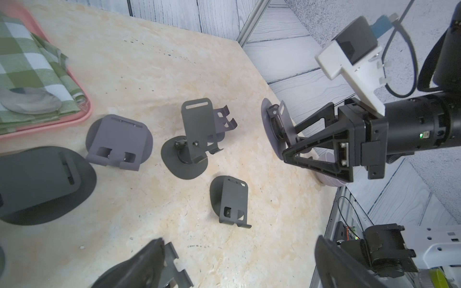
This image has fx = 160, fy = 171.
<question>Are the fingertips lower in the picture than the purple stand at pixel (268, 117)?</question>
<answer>yes</answer>
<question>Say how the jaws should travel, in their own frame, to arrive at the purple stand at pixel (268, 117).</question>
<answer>right by 4.4 cm, up by 2.9 cm, forward by 15.3 cm</answer>
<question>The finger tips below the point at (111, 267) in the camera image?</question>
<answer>no</answer>
